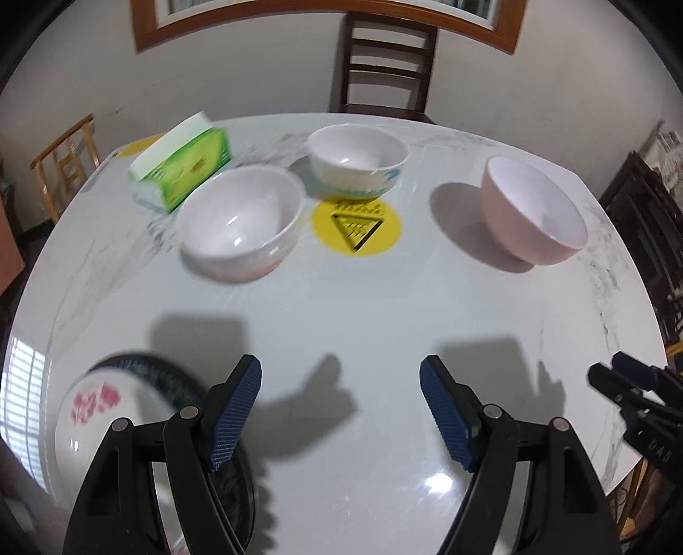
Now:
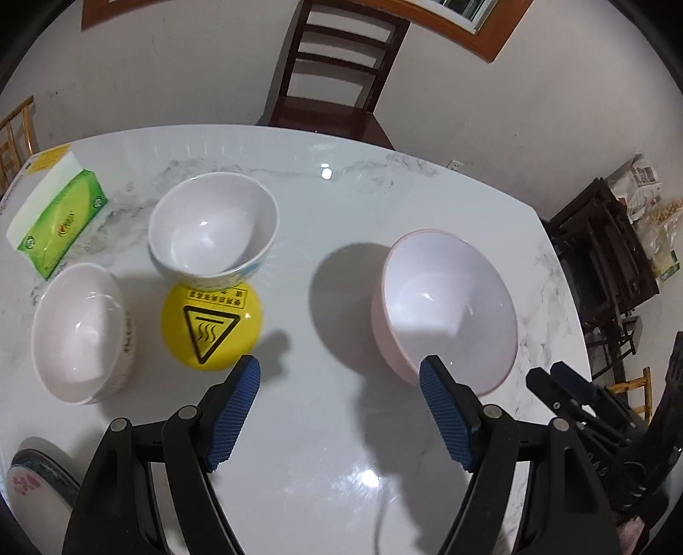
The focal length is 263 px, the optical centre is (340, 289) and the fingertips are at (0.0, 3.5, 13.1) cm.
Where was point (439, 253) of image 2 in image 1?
[519, 176]
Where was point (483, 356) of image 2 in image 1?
[566, 242]
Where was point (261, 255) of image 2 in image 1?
[400, 164]
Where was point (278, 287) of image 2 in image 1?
[407, 205]
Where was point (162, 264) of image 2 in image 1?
[330, 164]
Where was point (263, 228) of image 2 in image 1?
[389, 158]
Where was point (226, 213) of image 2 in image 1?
[355, 154]
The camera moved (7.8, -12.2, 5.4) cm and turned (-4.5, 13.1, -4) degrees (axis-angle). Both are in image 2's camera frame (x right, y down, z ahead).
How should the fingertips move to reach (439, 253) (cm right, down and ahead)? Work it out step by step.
Match in image 1: (519, 176)
Lens distortion: too large to triangulate
Depth ≈ 24.1 cm
Right of the camera ≈ 9.6 cm
Down from the camera ≈ -3.5 cm
Offset = (right, down, depth) - fingertips = (9.6, -3.5, 24.1) - (0.0, 3.5, 13.1) = (9.6, -7.0, 11.0) cm
If I closed now, would that point be between the fingertips? no
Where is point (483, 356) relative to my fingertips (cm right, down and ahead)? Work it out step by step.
Match in image 1: (566, 242)
Lens distortion: too large to triangulate
Depth ≈ 22.7 cm
Right of the camera ≈ 14.2 cm
Down from the camera ≈ 6.6 cm
Offset = (right, down, depth) - fingertips = (14.2, 6.6, 22.7) - (0.0, 3.5, 13.1) = (14.2, 3.1, 9.6) cm
If I closed now, would that point be between the fingertips? no
